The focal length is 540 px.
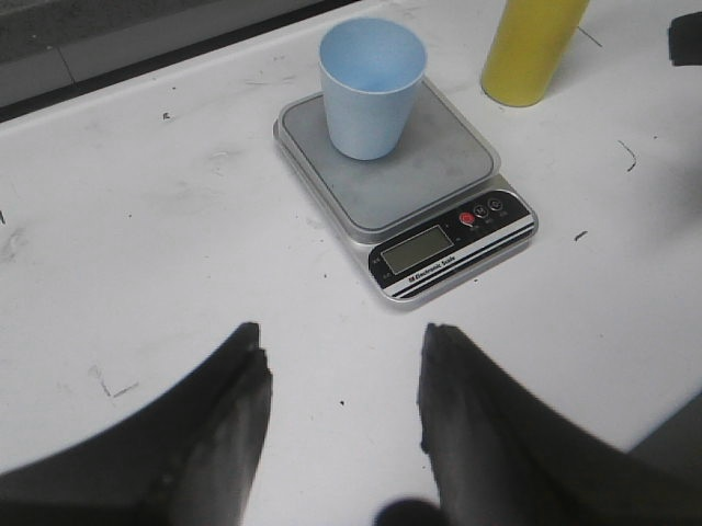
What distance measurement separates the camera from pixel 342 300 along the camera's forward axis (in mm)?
401

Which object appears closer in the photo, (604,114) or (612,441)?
(612,441)

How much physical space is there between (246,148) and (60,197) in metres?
0.153

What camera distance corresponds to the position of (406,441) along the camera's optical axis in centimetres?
35.2

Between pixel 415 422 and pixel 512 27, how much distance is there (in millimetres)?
333

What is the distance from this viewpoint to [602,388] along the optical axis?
37.8 cm

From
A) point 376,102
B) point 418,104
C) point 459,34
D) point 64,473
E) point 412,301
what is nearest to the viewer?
point 64,473

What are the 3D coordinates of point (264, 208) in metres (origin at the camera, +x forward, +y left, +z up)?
(0.441, 0.071, 0.025)

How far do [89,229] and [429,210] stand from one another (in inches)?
10.41

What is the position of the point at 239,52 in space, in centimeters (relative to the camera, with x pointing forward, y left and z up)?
(53.8, 11.2, 18.6)

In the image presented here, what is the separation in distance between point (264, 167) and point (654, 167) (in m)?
0.349

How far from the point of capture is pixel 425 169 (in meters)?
0.425

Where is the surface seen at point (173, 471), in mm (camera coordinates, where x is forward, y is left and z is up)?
(67, 22, -29)

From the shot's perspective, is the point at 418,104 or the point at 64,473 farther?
the point at 418,104

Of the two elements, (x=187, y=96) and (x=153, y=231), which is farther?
(x=187, y=96)

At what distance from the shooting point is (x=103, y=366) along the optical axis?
0.366 metres

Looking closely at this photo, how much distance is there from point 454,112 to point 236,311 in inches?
9.70

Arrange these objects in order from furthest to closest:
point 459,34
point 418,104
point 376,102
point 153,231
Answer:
point 459,34 → point 418,104 → point 153,231 → point 376,102

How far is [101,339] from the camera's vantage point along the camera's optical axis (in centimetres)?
37.6

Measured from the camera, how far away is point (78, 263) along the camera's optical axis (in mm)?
406

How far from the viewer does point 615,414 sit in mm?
369

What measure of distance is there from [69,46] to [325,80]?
0.246 meters

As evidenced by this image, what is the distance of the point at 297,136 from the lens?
17.11 inches
